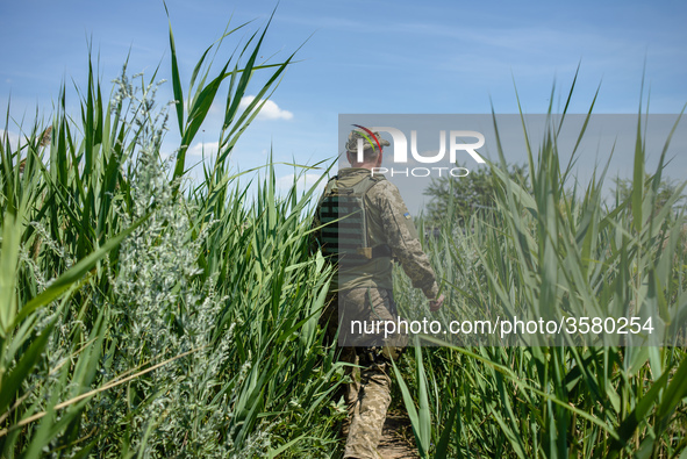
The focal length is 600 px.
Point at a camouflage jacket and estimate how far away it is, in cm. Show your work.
Pixel: (385, 232)
Edge pixels: (359, 169), (428, 298)
Apparent span = √((428 - 359)² + (298 - 169)²) = 146 px
Real span ≈ 73.2 cm
Distance from the camera = focal length · real span / apparent span = 600 · 73.2 / 146 = 300.8 cm
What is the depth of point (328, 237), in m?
3.138
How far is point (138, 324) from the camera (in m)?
1.579
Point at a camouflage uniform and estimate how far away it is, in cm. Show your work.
Pixel: (373, 305)
Edge pixels: (362, 458), (383, 177)
Apparent span = √((383 - 362)² + (458 - 177)²) = 282 px
Real span ≈ 141.4 cm
Distance from the camera = focal length · real span / apparent span = 600 · 141.4 / 282 = 300.9 cm
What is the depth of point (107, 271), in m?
1.700
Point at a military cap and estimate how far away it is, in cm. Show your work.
Pixel: (365, 141)
Edge pixels: (348, 141), (388, 141)
Apparent span = 388 - 348 = 40 px
Real span ≈ 22.2 cm
Distance from the camera = focal length · real span / apparent span = 600 · 22.2 / 40 = 333.0 cm
